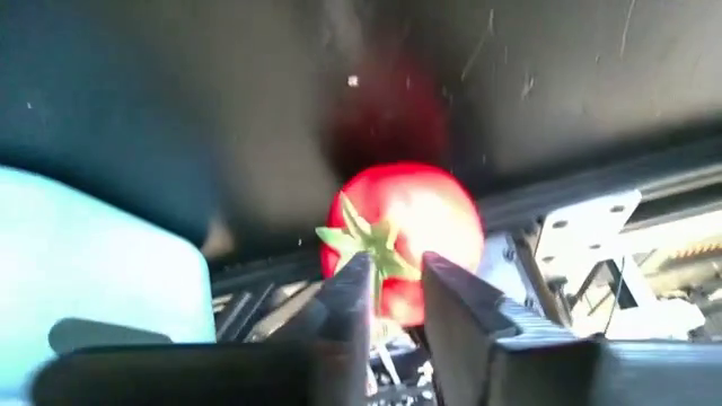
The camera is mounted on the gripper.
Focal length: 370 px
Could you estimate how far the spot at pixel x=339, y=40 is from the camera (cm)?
Estimated at 11.3 centimetres.

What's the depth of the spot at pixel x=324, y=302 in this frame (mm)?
Maybe 72 millimetres.

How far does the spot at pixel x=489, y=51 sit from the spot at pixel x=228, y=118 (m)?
It comes to 0.094 metres.

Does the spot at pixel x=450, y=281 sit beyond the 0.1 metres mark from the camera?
no

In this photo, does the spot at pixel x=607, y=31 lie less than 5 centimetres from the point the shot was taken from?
no

